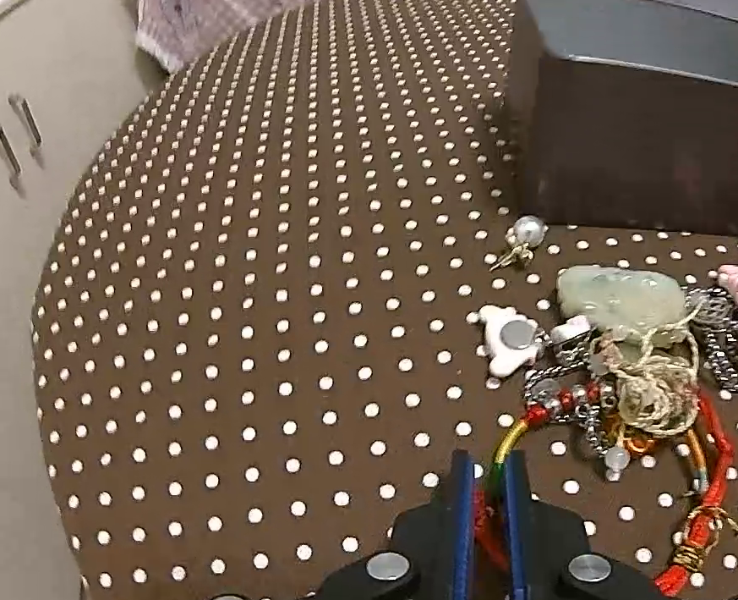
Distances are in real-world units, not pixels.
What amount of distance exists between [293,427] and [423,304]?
0.055 meters

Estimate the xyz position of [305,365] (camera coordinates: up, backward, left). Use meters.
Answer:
(-0.018, -0.151, 0.019)

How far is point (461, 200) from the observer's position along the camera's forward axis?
195mm

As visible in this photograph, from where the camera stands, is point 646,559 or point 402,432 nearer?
point 646,559

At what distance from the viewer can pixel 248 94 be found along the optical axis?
271 millimetres

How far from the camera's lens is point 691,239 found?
174mm

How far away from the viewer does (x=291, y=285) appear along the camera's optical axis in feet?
0.565

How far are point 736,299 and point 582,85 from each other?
8.8 cm

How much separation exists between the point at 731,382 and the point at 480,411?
7.8cm

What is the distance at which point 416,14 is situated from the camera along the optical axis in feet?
1.121

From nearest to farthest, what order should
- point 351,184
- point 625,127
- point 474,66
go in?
point 625,127 < point 351,184 < point 474,66

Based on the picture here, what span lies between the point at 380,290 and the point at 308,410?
47 millimetres

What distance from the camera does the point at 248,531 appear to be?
11.9cm

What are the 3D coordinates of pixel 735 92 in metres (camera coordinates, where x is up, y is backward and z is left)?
(0.072, -0.131, -0.115)

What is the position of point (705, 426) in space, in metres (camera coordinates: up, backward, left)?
(-0.035, -0.121, -0.093)

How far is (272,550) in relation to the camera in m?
0.115

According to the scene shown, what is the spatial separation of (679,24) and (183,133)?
0.826 feet

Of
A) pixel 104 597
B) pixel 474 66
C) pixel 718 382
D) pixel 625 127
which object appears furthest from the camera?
pixel 474 66

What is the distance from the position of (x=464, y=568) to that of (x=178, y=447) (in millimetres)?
94

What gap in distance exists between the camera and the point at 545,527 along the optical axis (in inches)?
3.20

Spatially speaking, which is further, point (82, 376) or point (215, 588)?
point (82, 376)

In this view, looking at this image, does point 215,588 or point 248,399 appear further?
point 248,399

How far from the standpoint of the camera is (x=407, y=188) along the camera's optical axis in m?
0.201
